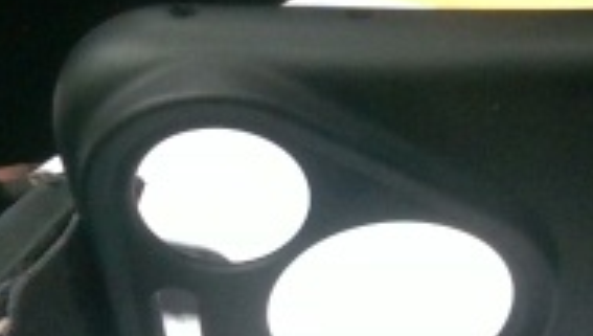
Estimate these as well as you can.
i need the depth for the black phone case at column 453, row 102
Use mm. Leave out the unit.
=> 67
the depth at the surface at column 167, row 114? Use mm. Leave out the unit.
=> 68
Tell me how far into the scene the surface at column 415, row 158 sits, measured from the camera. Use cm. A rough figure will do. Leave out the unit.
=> 7
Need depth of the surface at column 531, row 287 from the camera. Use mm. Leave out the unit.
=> 78
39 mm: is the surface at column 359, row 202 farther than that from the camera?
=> Yes
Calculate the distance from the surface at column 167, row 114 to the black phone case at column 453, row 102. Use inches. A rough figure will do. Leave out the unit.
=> 1
